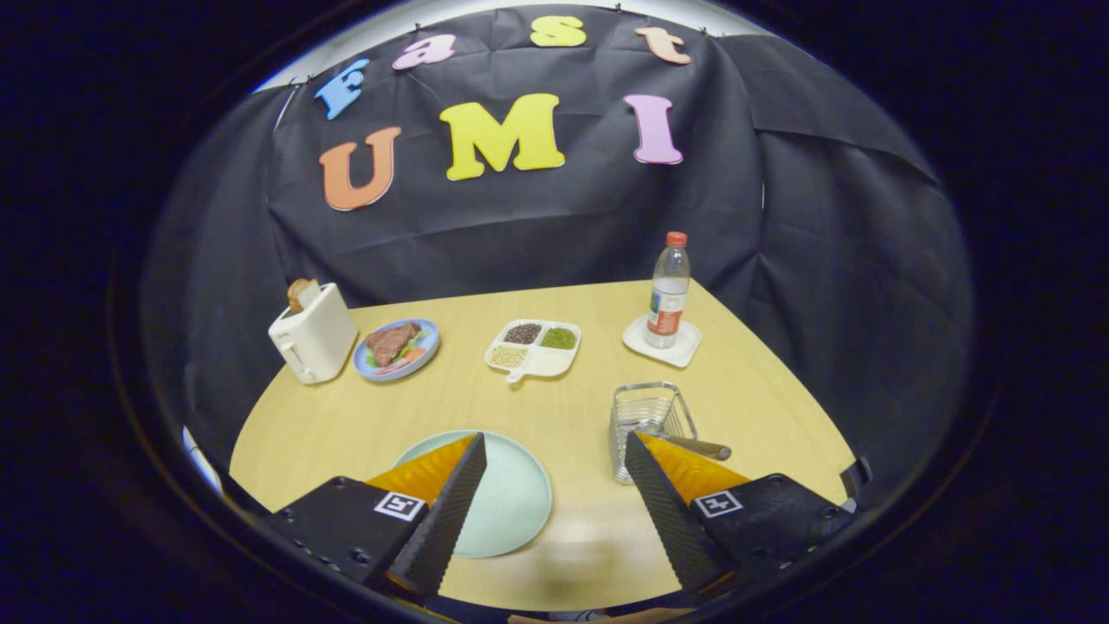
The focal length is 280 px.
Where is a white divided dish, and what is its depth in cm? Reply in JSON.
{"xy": [535, 350], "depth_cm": 49.0}
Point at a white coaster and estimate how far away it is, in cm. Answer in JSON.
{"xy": [682, 352], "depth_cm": 47.3}
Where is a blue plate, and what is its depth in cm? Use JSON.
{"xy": [426, 342], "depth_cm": 51.6}
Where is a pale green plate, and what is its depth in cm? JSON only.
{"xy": [515, 499], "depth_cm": 24.8}
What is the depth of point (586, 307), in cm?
65.3
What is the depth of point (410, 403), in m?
0.388
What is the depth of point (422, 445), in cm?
29.2
